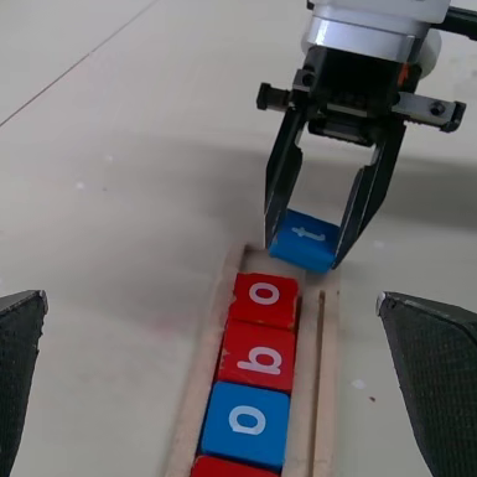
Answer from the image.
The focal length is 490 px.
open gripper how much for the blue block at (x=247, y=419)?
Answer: about 3.2 centimeters
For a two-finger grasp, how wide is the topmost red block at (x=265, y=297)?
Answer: about 3.0 centimeters
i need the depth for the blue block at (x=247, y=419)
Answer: about 19.4 centimeters
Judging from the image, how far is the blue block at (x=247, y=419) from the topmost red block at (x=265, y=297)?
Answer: about 6.5 centimeters
